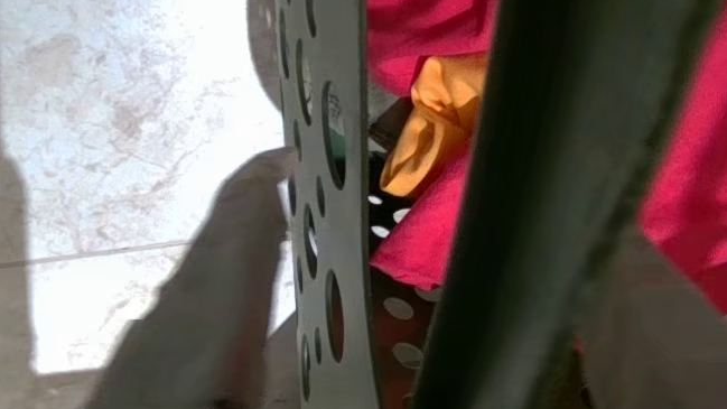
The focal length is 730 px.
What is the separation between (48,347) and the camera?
1.721 feet

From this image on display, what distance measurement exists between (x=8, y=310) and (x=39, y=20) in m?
0.209

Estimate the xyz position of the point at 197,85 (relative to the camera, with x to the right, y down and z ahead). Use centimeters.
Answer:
(-10.4, -7.4, 45.5)

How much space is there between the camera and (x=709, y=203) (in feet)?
0.883

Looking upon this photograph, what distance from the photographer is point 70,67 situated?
1.425 ft

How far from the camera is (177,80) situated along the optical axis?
0.451 meters

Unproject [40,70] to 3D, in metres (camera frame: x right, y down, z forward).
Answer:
(-0.192, -0.080, 0.432)

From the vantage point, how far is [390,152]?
1.008 ft

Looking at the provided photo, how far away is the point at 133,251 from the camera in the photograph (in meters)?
0.501

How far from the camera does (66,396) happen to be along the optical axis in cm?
54.6

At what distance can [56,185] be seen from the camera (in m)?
0.468

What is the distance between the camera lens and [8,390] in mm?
535

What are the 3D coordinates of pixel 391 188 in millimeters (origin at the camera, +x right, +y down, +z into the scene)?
(10, -7, 298)

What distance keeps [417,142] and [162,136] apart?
23.0cm
